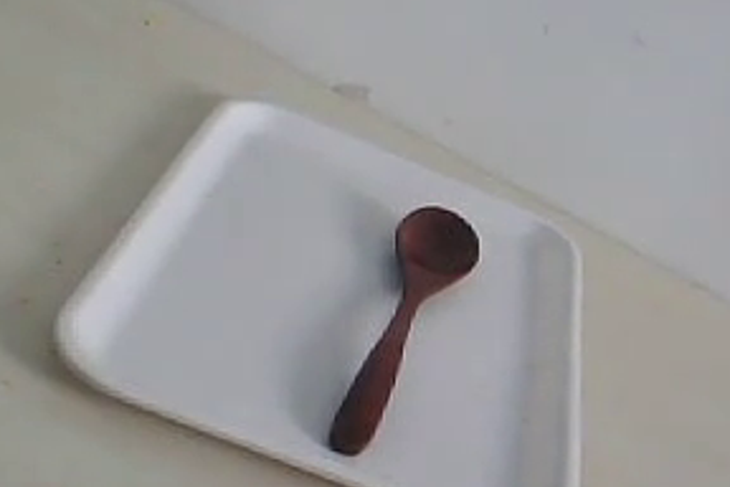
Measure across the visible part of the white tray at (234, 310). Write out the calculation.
Real span ≈ 19.5 cm
Edges: (127, 226), (579, 399)
Span in pixels = √((579 - 127)² + (399 - 226)²) = 484 px
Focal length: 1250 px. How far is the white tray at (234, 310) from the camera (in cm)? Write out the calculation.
Depth = focal length × real span / span in pixels = 1250 × 19.5 / 484 = 50.4 cm
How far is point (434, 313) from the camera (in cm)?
55.1
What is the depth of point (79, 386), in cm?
42.1
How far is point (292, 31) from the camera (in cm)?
70.2
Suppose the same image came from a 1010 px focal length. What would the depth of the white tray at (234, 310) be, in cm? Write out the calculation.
Depth = focal length × real span / span in pixels = 1010 × 19.5 / 484 = 40.7 cm
